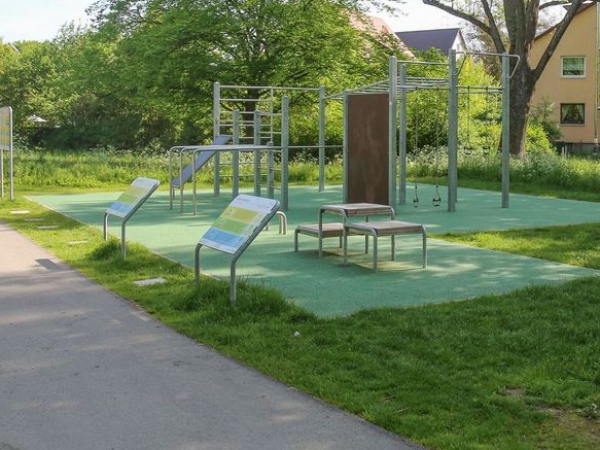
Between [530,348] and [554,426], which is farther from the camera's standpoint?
[530,348]

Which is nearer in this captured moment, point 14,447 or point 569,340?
point 14,447

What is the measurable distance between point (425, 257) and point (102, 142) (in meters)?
40.0

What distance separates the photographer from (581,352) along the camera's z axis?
5403 millimetres

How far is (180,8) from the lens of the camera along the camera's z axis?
26269mm

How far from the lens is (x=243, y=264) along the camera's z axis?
9.43 metres

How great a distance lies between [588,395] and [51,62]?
5027 cm

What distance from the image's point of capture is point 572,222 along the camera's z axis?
43.2 feet

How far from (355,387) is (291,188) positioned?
16.4 meters

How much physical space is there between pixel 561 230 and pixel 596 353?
23.2 ft

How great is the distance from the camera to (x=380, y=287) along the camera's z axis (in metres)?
7.90

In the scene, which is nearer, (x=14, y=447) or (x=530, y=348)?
(x=14, y=447)

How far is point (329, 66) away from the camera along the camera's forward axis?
27227mm

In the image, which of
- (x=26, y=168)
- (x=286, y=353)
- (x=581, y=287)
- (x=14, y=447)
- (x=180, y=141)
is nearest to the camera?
(x=14, y=447)

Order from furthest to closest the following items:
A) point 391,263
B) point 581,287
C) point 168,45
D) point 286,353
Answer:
point 168,45 > point 391,263 > point 581,287 > point 286,353

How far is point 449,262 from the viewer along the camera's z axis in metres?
9.40

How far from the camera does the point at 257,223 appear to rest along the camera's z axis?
6.88 metres

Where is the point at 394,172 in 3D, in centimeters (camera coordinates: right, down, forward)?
(157, -87, 1371)

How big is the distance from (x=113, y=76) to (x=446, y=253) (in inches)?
924

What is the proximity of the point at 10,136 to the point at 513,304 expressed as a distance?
12.1 meters

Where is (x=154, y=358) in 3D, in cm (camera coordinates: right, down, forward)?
(-96, 88, 554)

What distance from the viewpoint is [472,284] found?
26.2 feet

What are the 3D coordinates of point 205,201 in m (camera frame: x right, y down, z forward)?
(-2.02, -0.51, 17.87)
